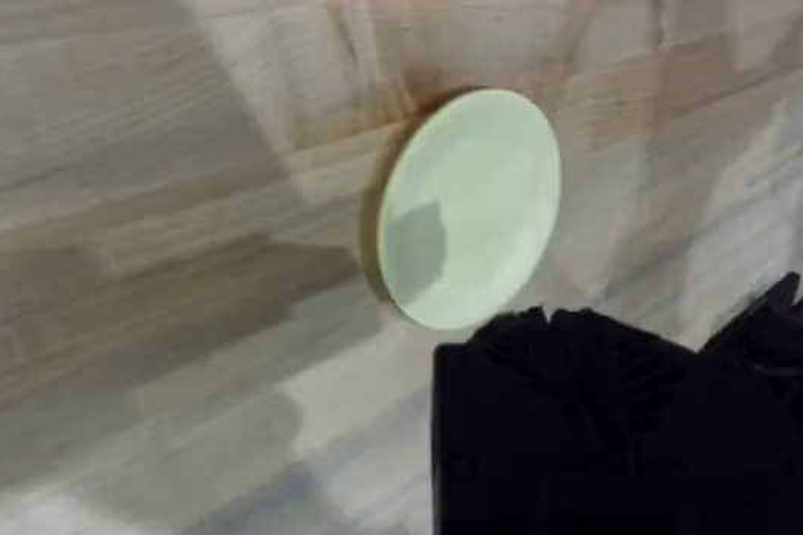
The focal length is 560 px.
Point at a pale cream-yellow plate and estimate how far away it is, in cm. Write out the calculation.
Position in the image: (474, 184)
Opposite edges: (430, 325), (508, 92)
Size in the image = √((508 − 430)² + (325 − 92)²) = 246 px
Real size ≈ 11.4 cm
Depth = focal length × real size ÷ size in the image = 560 × 11.4 ÷ 246 = 26.0 cm
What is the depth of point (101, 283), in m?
0.174
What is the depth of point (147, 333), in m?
0.189
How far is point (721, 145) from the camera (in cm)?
41.4
